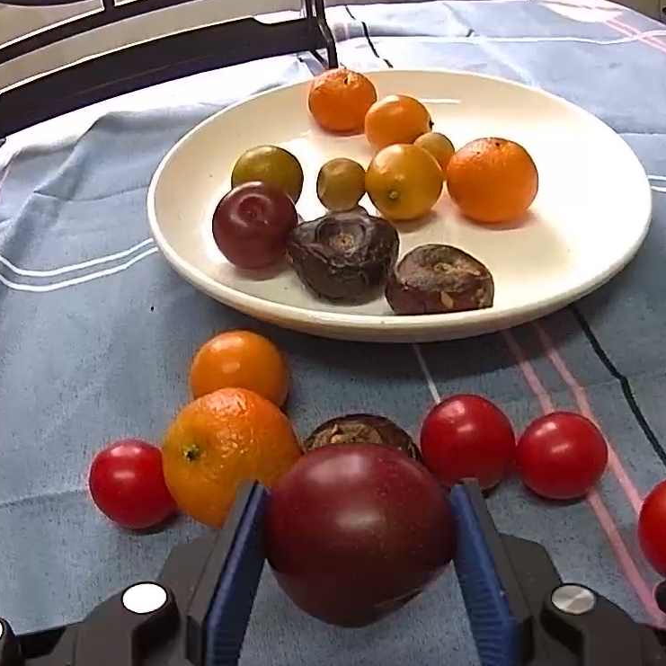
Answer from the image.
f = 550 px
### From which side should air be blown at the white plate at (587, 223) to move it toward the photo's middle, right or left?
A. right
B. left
A

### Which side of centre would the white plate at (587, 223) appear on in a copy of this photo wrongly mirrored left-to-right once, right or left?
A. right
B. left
B

